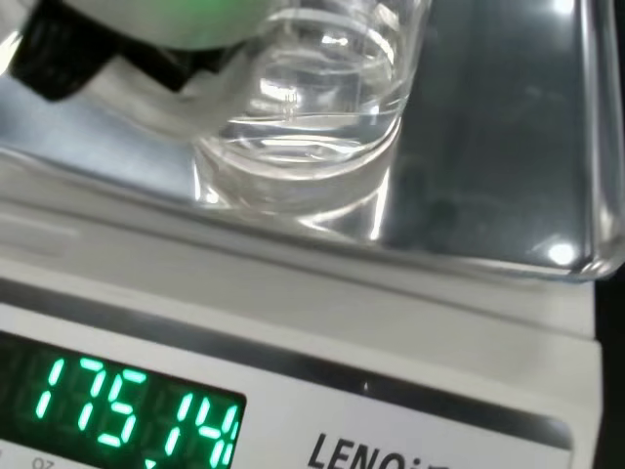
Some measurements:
Depth of pixel column 509, row 99 minus depth of pixel column 38, row 320?
~0.030 m
Along the camera's viewing axis, how much farther is pixel column 409, row 65 than pixel column 95, row 366?
~0.038 m
Is pixel column 548, row 83 more distant from the camera than 0.4 m?
no
Depth reading at pixel column 462, row 158?
~0.169 m
what is distance between pixel column 509, row 99 and pixel column 409, row 65
~0.031 m
Looking at this photo, what's the depth of pixel column 311, row 210?
~0.167 m
